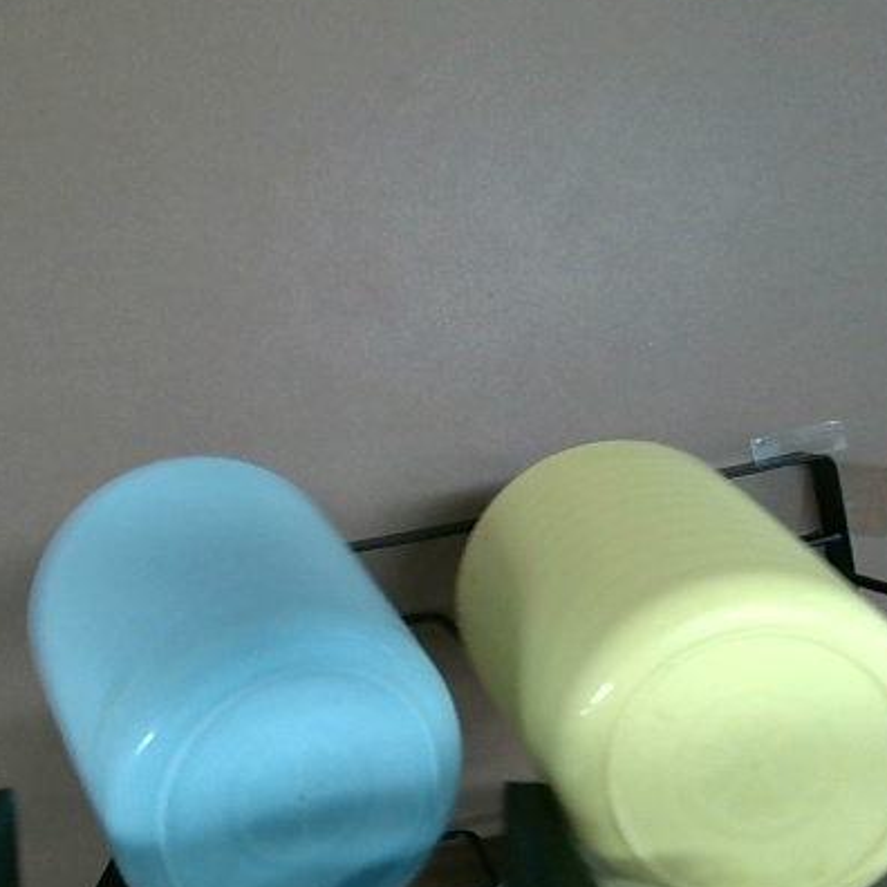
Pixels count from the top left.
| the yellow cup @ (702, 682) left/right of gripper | right |
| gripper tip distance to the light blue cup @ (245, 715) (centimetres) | 4.3 |
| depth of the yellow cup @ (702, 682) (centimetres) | 12.8 |
